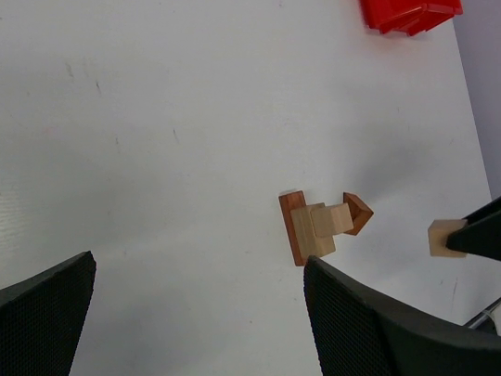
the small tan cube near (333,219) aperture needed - 41 mm
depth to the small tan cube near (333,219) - 387 mm
